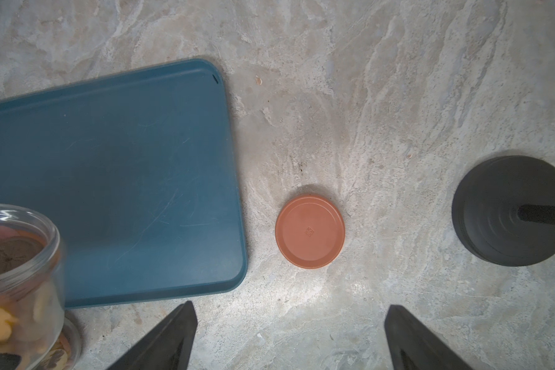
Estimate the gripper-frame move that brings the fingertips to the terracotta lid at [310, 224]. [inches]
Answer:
Right by 0.9 in, then down by 2.0 in, then forward by 5.6 in
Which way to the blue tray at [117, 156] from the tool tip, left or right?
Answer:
Left
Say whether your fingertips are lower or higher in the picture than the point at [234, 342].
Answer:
Higher
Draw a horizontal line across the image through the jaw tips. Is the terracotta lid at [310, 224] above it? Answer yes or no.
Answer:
Yes
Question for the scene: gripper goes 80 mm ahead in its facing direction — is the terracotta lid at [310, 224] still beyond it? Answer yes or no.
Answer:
Yes
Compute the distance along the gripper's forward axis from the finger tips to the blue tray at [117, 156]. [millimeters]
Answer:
205 mm
